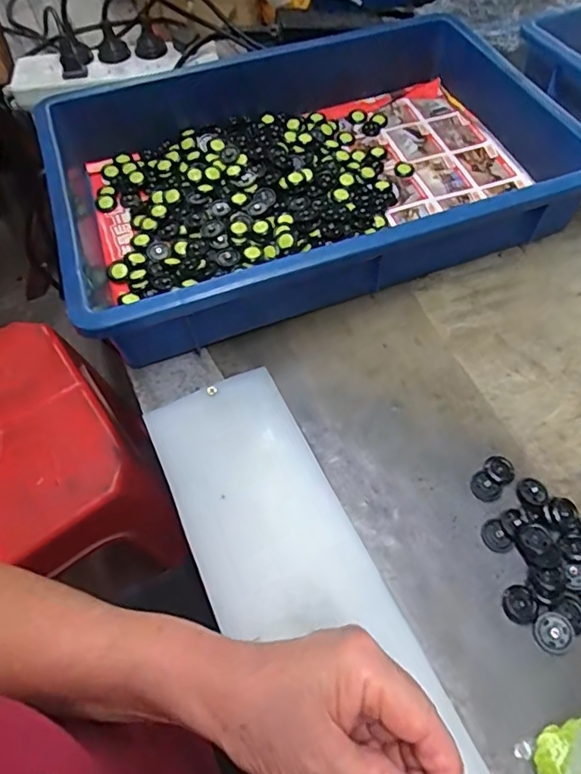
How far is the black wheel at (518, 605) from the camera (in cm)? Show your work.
Opposite edges: (520, 584), (520, 625)
Real span ≈ 2.4 cm
Span in pixels = 625 − 584 = 41 px
Focal length ≈ 540 px
Distance from the camera = focal length × real span / span in pixels = 540 × 2.4 / 41 = 31.6 cm
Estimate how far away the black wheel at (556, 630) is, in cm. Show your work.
Opposite edges: (554, 611), (554, 655)
Real span ≈ 2.5 cm
Span in pixels = 655 − 611 = 44 px
Distance from the camera = focal length × real span / span in pixels = 540 × 2.5 / 44 = 30.7 cm
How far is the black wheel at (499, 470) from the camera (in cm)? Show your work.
Opposite edges: (489, 457), (511, 482)
Real span ≈ 2.2 cm
Span in pixels = √((511 − 489)² + (482 − 457)²) = 33 px
Distance from the camera = focal length × real span / span in pixels = 540 × 2.2 / 33 = 36.0 cm
